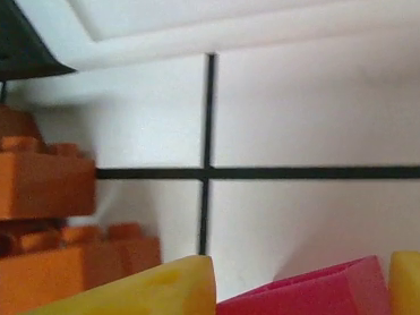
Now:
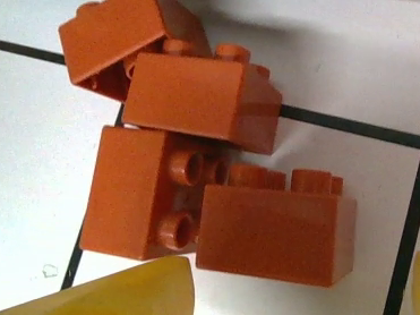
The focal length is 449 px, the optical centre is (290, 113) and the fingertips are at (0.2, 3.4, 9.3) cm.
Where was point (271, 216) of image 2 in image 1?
[42, 276]
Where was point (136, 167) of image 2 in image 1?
out of view
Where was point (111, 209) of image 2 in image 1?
out of view
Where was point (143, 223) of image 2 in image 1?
out of view
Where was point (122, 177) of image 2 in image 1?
out of view
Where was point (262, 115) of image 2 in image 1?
[59, 186]
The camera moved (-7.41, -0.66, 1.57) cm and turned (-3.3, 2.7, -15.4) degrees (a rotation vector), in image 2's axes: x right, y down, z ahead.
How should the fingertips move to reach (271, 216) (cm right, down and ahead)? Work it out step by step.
Match in image 1: (42, 276)
Lens distortion: small
With the camera's turn undone = (42, 276) rotated by (3.3, -2.7, 15.4) degrees = (-14, 177)
Disparity in x = -14 - 271 = -285 px
Pixels from centre = -14 - 290 = -304 px
Depth = (focal length * move right - pixels from centre * move ahead) / disparity = (449 * (-7.41) - (-304) * 1.57) / (-285) = (-3327.09 - (-477.28)) / (-285) = -2849.81 / (-285) = 10.0 cm
Right of the camera = (x - centre x) * depth / focal length = (271 - 290) * 10.0 / 449 = -0.4 cm
Down from the camera = (y - centre y) * depth / focal length = (216 - 113) * 10.0 / 449 = 2.3 cm
Offset = (right, down, depth) - fingertips = (-0.4, 2.3, 10.0) - (0.2, 3.4, 9.3) = (-0.6, -1.1, 0.7) cm
Between the fingers? maybe
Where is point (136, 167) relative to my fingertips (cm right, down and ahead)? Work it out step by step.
Match in image 1: out of view, so can't triangulate
Depth ~ 11.0 cm
Right of the camera = (x - centre x) * depth / focal length = (136 - 290) * 11.0 / 449 = -3.8 cm
Down from the camera = (y - centre y) * depth / focal length = (167 - 113) * 11.0 / 449 = 1.3 cm
Offset = (right, down, depth) - fingertips = (-3.8, 1.3, 11.0) - (0.2, 3.4, 9.3) = (-4.0, -2.1, 1.7) cm
Between the fingers? no
